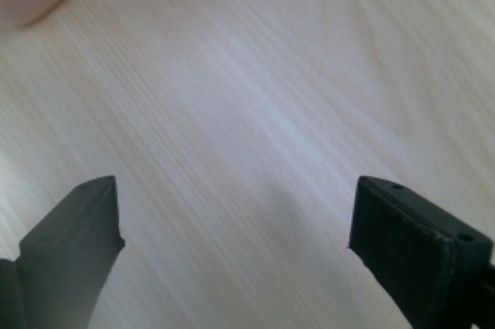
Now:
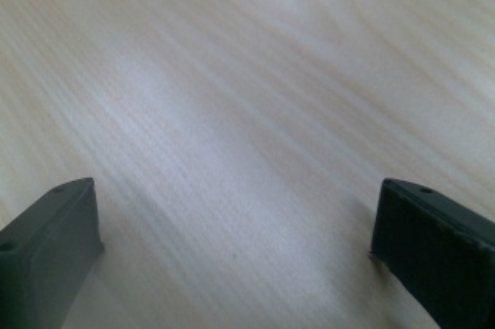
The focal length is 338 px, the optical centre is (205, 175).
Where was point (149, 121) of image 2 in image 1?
[244, 196]
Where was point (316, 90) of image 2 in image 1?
[378, 177]
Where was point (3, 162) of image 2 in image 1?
[141, 222]
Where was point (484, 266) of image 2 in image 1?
on the gripper
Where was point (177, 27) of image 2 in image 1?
[268, 105]
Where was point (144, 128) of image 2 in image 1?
[241, 202]
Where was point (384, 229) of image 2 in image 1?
on the gripper
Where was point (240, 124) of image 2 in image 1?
[314, 203]
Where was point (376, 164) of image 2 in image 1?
hidden
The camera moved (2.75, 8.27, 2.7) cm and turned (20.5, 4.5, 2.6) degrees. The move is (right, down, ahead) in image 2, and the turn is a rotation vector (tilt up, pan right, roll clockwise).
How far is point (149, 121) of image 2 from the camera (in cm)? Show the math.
In image 1: (244, 196)
Lens distortion: small
Without the rotation = (244, 196) rotated by (-20.5, -4.5, -2.6) degrees = (223, 324)
Shift in y = 324 - 121 = 203 px
Pixels from centre = 324 - 175 = 149 px
Depth = (focal length * move down - pixels from centre * move ahead) / shift = (338 * 8.27 - 149 * 2.7) / 203 = (2795.26 - 402.3) / 203 = 2392.96 / 203 = 11.8 cm
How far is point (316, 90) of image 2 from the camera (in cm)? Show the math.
In image 1: (378, 177)
Lens distortion: small
Without the rotation = (378, 177) rotated by (-20.5, -4.5, -2.6) degrees = (358, 293)
Shift in y = 293 - 90 = 203 px
Pixels from centre = 293 - 175 = 118 px
Depth = (focal length * move down - pixels from centre * move ahead) / shift = (338 * 8.27 - 118 * 2.7) / 203 = (2795.26 - 318.6) / 203 = 2476.66 / 203 = 12.2 cm
